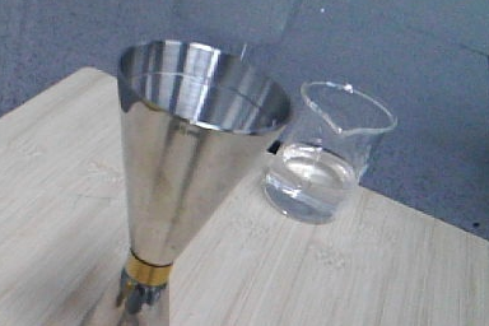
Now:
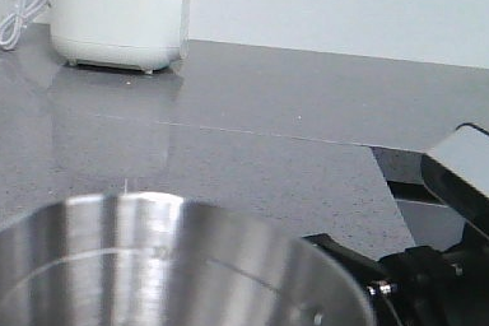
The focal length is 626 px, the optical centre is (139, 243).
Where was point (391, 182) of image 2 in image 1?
out of view
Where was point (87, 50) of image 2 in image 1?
out of view
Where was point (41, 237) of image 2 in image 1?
moved
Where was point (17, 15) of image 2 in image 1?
out of view
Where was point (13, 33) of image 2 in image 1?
out of view
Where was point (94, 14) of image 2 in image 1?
out of view
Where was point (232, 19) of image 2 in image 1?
out of view
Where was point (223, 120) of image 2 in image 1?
out of view
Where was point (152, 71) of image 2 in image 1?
out of view
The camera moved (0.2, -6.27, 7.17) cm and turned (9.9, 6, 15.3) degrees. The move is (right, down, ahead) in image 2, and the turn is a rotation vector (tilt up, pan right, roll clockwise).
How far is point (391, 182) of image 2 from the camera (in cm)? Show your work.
Same point in image 1: out of view, so can't triangulate
Depth by eye ≈ 75.2 cm
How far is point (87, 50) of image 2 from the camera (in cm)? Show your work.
Same point in image 1: out of view, so can't triangulate
Depth by eye ≈ 94.2 cm
